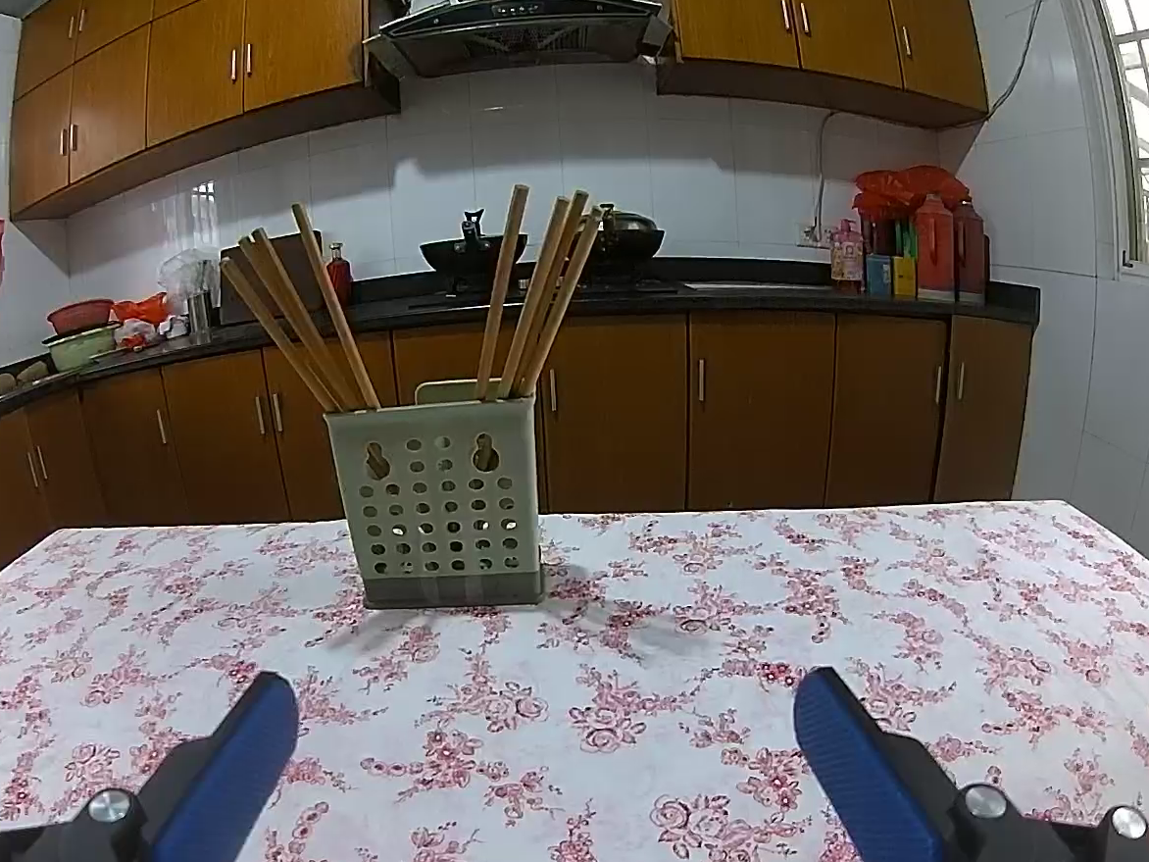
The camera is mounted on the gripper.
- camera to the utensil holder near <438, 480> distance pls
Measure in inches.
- about 14.5 in
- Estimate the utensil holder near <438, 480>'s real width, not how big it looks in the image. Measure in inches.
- about 4.9 in
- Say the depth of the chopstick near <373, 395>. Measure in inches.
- about 13.5 in
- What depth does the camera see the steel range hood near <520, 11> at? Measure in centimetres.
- about 120.3 cm
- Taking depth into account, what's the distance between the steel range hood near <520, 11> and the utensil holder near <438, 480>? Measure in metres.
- about 1.564 m
